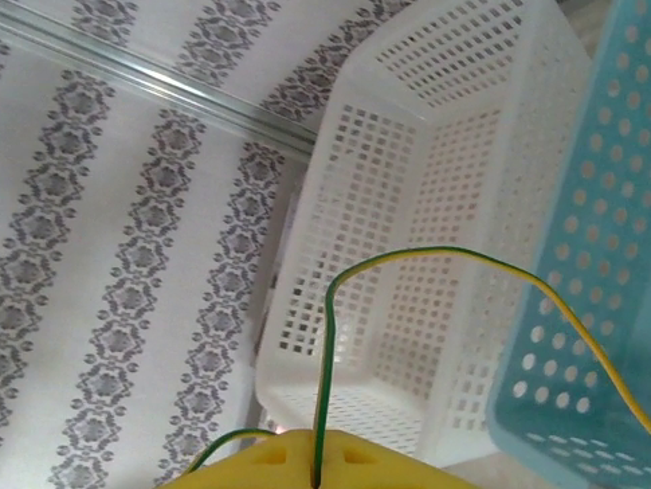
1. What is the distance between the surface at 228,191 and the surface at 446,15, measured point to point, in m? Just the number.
0.47
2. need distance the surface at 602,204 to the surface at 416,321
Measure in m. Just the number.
0.21
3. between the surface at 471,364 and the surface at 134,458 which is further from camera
surface at 134,458
